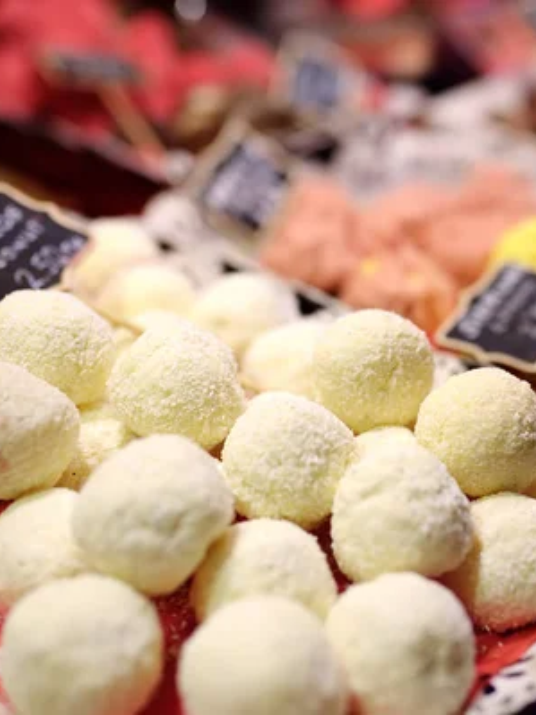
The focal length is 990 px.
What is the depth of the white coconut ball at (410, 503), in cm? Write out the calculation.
Opposite edges: (330, 518), (472, 519)
Actual size: about 3.4 cm
Size in the image = sqrt((472 - 330)^2 + (519 - 518)^2) = 142 px
Distance = focal length * actual size / size in the image = 990 * 3.4 / 142 = 23.7 cm
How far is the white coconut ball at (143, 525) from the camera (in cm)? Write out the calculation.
Opposite edges: (199, 446), (102, 573)
Actual size: about 3.6 cm
Size in the image = sqrt((199 - 102)^2 + (573 - 446)^2) = 160 px
Distance = focal length * actual size / size in the image = 990 * 3.6 / 160 = 22.3 cm
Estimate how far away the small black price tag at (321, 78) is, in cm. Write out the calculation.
Opposite edges: (275, 80), (369, 80)
Actual size: about 6.0 cm
Size in the image = 369 - 275 = 94 px
Distance = focal length * actual size / size in the image = 990 * 6.0 / 94 = 63.2 cm
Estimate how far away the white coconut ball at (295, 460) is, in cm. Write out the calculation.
Opposite edges: (300, 395), (253, 518)
Actual size: about 3.3 cm
Size in the image = sqrt((300 - 253)^2 + (518 - 395)^2) = 132 px
Distance = focal length * actual size / size in the image = 990 * 3.3 / 132 = 24.8 cm
